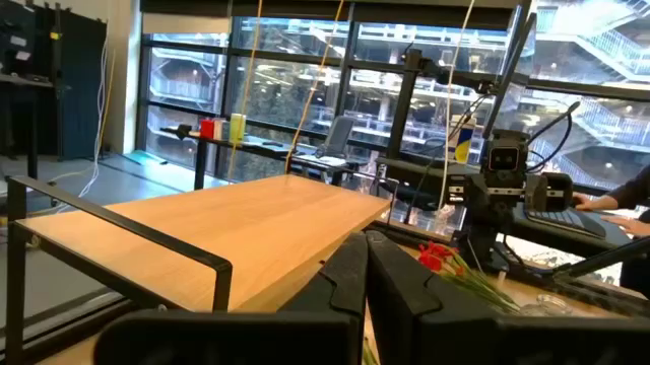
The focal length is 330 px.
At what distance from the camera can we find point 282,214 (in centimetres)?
37.4

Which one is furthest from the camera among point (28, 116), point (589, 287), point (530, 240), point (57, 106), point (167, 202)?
point (57, 106)

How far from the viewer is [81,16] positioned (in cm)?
315.9

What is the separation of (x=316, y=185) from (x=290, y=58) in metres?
3.112

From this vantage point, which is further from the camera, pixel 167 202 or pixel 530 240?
pixel 530 240

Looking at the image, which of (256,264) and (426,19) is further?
(426,19)

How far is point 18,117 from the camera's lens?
2.858m

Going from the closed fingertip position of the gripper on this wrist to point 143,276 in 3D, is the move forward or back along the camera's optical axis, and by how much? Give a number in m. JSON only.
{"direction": "forward", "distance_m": 0.102}

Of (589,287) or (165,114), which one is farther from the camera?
(165,114)

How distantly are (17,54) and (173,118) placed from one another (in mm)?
1453

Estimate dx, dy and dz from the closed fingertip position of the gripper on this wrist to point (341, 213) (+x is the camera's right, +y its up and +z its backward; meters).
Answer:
(0.008, -0.017, -0.313)

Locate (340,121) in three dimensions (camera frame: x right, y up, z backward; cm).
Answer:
(11.6, 58.0, -297.8)

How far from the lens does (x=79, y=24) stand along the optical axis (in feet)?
10.385

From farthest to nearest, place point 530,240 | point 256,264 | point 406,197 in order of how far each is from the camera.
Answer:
point 406,197 → point 530,240 → point 256,264

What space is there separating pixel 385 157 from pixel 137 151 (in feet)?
11.903

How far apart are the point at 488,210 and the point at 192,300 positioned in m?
0.633

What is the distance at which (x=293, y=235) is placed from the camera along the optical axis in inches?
12.51

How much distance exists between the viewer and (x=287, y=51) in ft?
11.035

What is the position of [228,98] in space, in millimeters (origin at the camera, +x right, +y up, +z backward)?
(-1092, 946, -3585)

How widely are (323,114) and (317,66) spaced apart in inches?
18.71

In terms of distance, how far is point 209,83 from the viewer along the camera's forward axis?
3.579m

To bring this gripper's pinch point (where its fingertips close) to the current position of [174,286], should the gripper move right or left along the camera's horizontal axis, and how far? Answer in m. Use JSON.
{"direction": "left", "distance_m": 0.107}

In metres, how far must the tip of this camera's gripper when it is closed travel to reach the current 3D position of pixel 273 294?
0.141

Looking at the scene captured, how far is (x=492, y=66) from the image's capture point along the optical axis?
119.76 inches

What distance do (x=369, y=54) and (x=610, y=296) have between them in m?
2.964

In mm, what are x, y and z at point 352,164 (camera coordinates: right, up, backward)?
(174, 143, -2292)

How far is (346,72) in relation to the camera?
10.766 feet
